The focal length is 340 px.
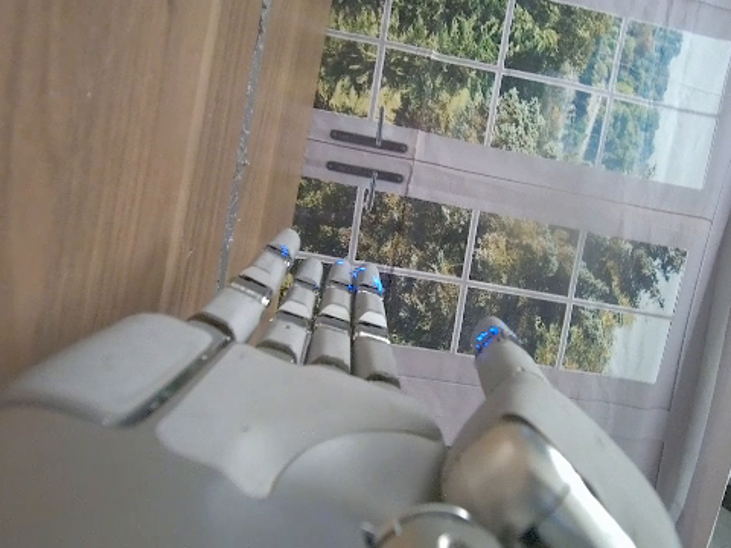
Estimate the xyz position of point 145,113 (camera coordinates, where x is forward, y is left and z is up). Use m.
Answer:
(0.168, 0.102, 0.069)

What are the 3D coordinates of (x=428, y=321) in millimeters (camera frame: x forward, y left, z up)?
(565, -108, -75)

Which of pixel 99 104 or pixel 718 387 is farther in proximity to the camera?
pixel 718 387

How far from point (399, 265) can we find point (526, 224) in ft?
0.740

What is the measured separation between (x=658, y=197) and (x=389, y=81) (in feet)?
1.628

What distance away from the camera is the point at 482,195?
1.839 ft

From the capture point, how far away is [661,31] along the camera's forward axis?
550 mm

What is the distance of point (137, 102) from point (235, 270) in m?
0.176

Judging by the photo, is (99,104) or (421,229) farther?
(421,229)

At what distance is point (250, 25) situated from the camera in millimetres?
266

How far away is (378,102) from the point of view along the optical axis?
55.1cm

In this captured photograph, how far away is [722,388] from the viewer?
563 mm

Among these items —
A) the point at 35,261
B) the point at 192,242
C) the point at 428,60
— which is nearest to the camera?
the point at 35,261

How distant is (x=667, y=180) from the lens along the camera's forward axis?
56.3 cm

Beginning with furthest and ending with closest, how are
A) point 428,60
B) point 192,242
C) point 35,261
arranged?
point 428,60, point 192,242, point 35,261

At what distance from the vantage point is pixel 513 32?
55.0 cm

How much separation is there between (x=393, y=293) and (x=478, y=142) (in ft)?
0.881

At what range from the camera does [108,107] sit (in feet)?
0.480

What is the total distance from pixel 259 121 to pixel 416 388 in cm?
43.7

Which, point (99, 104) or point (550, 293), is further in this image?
point (550, 293)

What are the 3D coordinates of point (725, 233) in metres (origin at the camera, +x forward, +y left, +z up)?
(0.568, -0.638, 0.066)

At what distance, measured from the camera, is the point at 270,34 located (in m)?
0.308

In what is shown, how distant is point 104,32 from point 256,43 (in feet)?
0.554
